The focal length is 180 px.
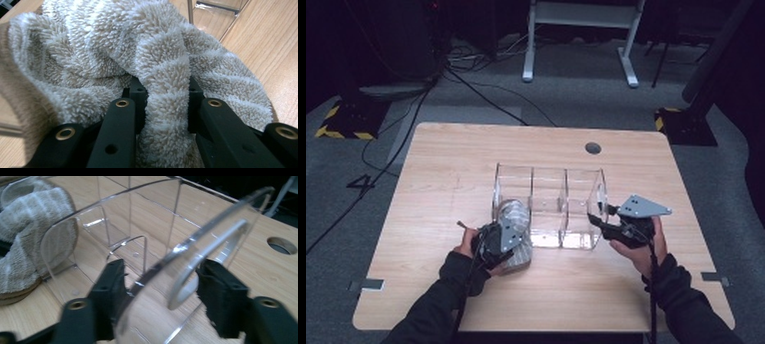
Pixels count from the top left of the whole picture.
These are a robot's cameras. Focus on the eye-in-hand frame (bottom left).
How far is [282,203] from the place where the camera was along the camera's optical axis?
1690 mm

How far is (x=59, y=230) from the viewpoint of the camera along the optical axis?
0.664 ft

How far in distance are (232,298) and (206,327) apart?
0.483ft

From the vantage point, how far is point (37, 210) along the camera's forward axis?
184 mm

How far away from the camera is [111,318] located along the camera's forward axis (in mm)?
73

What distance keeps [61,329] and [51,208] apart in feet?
0.581

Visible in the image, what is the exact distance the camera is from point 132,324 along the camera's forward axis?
0.647 feet

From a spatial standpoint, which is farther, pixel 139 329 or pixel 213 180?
pixel 213 180

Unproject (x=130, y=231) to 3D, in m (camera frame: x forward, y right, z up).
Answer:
(0.318, -0.032, 0.051)

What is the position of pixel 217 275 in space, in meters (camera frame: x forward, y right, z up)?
(0.079, 0.031, -0.007)

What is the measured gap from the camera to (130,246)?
289mm

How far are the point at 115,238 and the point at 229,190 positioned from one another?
5.647 ft

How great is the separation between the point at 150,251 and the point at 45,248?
145 mm

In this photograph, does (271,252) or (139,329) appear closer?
(139,329)

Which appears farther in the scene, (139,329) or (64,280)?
(64,280)

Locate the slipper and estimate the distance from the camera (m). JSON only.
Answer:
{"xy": [18, 223], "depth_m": 0.179}

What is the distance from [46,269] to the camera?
0.733 ft

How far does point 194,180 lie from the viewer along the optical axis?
1.544m
